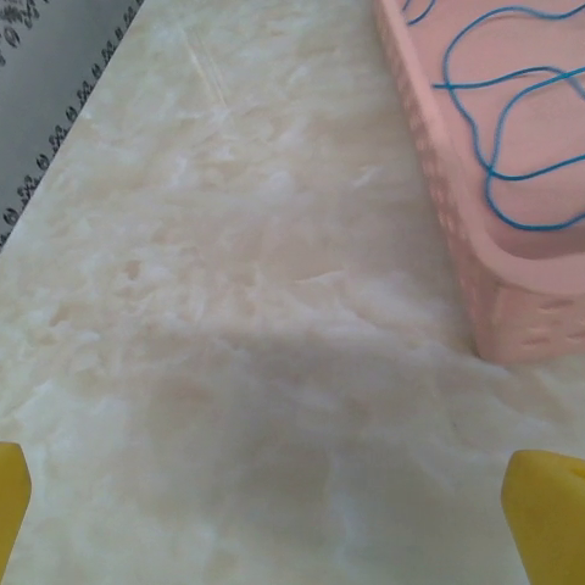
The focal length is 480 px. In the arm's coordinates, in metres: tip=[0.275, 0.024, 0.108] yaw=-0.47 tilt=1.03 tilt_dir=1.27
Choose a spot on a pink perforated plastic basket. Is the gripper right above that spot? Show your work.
Pink perforated plastic basket: at (577, 289)
Going straight down, the gripper lands at: (335, 527)
Offset right in the picture ~ 0.069 m
Offset up in the picture ~ 0.038 m
Picture right, in the arm's axes = (cos(yaw), sin(yaw)) = (cos(-0.47), sin(-0.47)) = (0.892, -0.453)
Picture up, in the arm's axes = (-sin(yaw), cos(yaw)) = (0.453, 0.892)
Move = offset right * picture right + offset up * picture up = 0.069 * (0.892, -0.453) + 0.038 * (0.453, 0.892) = (0.079, 0.003) m
Goal = tip + move = (0.275, 0.024) + (0.079, 0.003) = (0.354, 0.027) m
Distance to move = sqrt(0.079**2 + 0.003**2) = 0.079 m
Lined up (within 0.02 m)? 0.079 >= 0.02, so no
